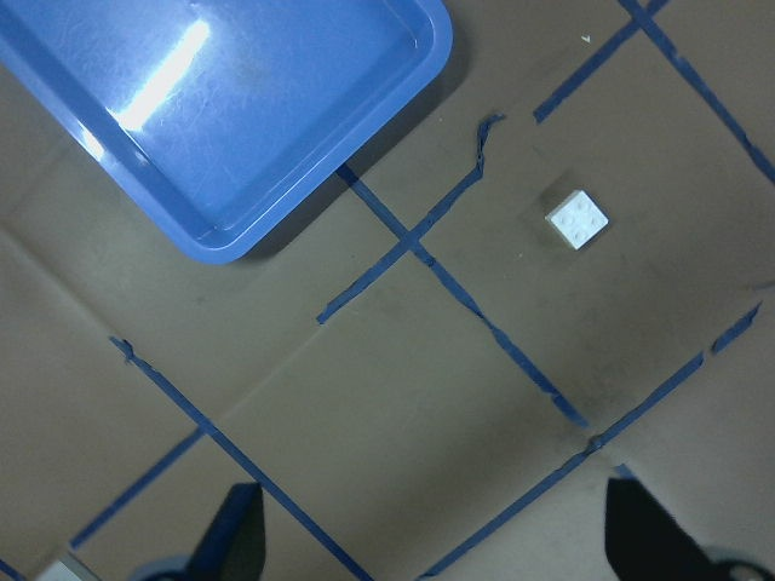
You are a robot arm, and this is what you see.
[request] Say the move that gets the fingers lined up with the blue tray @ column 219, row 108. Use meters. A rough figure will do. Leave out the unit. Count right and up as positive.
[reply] [-0.15, 0.17]
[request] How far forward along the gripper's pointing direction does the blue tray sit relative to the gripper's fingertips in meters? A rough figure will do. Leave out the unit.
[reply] 0.30
